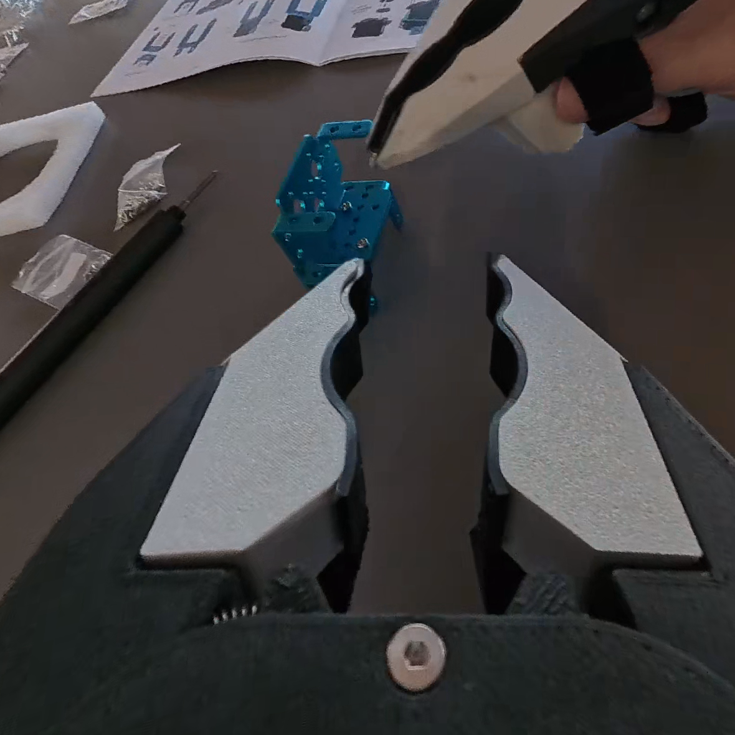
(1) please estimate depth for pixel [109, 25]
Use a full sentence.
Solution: The z-distance from the camera to pixel [109, 25] is 480mm.
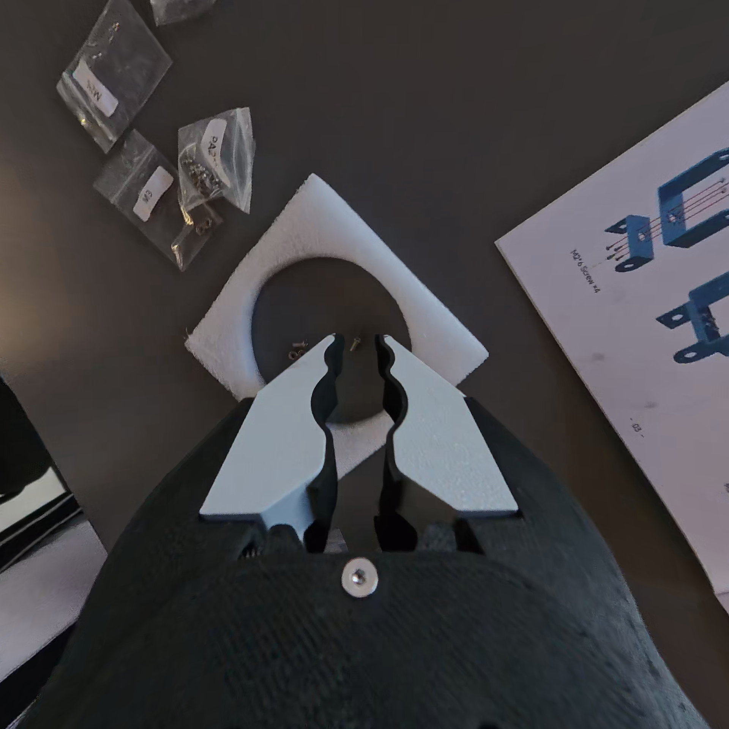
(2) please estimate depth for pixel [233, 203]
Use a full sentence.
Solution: The z-distance from the camera to pixel [233, 203] is 155mm.
